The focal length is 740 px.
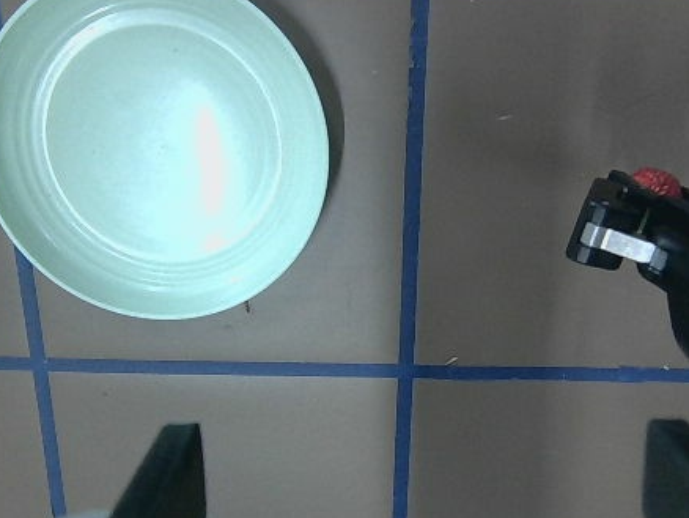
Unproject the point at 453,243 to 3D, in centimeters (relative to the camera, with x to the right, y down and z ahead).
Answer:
(6.6, -1.0, 44.2)

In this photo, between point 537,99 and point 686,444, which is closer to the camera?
point 686,444

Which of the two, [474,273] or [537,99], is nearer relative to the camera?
[537,99]

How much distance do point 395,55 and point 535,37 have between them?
0.077 meters

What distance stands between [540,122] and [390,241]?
111 mm

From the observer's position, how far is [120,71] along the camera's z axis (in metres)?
0.413

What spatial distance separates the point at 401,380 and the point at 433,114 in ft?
0.561

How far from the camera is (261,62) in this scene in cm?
40.2

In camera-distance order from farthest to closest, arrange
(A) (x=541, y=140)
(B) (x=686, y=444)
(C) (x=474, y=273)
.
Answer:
(C) (x=474, y=273) > (A) (x=541, y=140) > (B) (x=686, y=444)

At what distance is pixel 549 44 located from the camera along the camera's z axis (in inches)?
15.81

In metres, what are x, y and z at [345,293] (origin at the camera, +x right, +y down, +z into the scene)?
(0.001, 0.021, 0.456)

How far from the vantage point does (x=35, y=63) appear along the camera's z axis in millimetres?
406

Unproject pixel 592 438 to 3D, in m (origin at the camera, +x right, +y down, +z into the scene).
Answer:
(0.164, 0.119, 0.482)

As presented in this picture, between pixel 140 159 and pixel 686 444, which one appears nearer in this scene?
pixel 686 444

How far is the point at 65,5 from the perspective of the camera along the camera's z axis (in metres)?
0.390

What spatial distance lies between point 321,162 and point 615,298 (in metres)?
0.200

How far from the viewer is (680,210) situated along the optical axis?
273 millimetres

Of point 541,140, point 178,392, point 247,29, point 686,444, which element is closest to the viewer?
point 686,444

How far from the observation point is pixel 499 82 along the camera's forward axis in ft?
1.345

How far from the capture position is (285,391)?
48.1 cm

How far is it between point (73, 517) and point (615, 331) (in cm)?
39.1

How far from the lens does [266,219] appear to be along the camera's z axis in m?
0.432

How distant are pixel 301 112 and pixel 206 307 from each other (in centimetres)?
12.7
